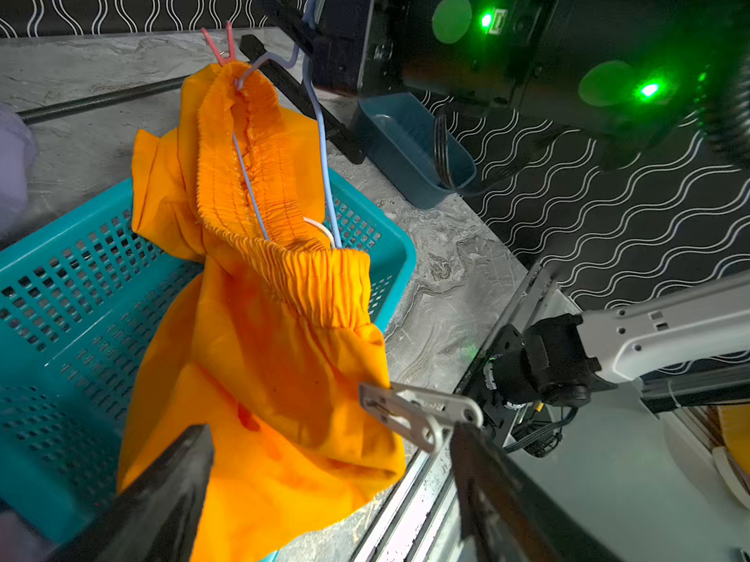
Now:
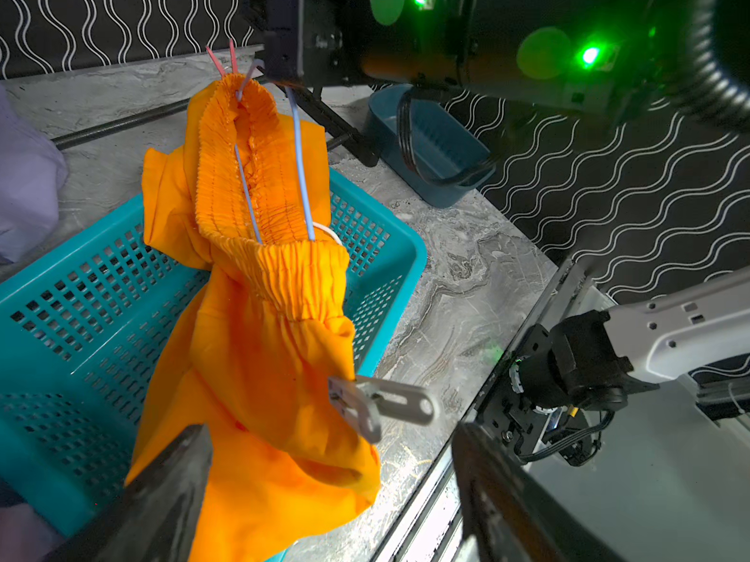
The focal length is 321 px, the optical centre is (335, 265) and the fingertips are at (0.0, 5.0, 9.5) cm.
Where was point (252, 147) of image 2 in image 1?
[250, 138]
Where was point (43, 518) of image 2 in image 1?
[27, 523]
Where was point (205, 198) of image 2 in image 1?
[207, 191]
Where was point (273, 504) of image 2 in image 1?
[277, 502]
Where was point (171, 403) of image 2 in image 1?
[169, 401]
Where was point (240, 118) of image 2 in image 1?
[237, 106]
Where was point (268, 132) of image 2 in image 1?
[269, 125]
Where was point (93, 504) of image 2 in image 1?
[84, 505]
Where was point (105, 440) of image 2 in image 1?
[84, 436]
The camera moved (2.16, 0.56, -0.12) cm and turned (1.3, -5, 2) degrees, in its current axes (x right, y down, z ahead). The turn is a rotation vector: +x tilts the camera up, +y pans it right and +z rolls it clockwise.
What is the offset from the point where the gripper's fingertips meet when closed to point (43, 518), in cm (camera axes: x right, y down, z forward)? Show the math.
Same point in image 1: (27, 523)
Lens distortion: small
With the camera's turn undone = (27, 523) rotated by (-1.3, 5, -2) degrees = (80, 525)
Parallax in x = 80 - 43 = 37 px
Pixels from centre = 80 - 335 = -255 px
Depth = (focal length · move right - pixels from centre · move ahead) / parallax = (321 · 2.16 - (-255) · (-0.12)) / 37 = (693.36 - 30.6) / 37 = 662.76 / 37 = 17.9 cm
Right of the camera ≈ -16.3 cm
Down from the camera ≈ 13.3 cm
Offset = (right, down, depth) - fingertips = (-16.3, 13.3, 17.9) - (0.0, 5.0, 9.5) = (-16.3, 8.3, 8.4) cm
Between the fingers? no
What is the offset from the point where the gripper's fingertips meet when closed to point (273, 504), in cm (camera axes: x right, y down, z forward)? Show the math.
Same point in image 1: (277, 502)
Lens distortion: small
With the camera's turn undone = (277, 502) rotated by (-1.3, 5, -2) degrees = (313, 512)
Parallax in x = 313 - 273 = 40 px
Pixels from centre = 313 - 335 = -22 px
Depth = (focal length · move right - pixels from centre · move ahead) / parallax = (321 · 2.16 - (-22) · (-0.12)) / 40 = (693.36 - 2.64) / 40 = 690.72 / 40 = 17.3 cm
Right of the camera ≈ -3.4 cm
Down from the camera ≈ 12.2 cm
Offset = (right, down, depth) - fingertips = (-3.4, 12.2, 17.3) - (0.0, 5.0, 9.5) = (-3.4, 7.2, 7.8) cm
Between the fingers? no
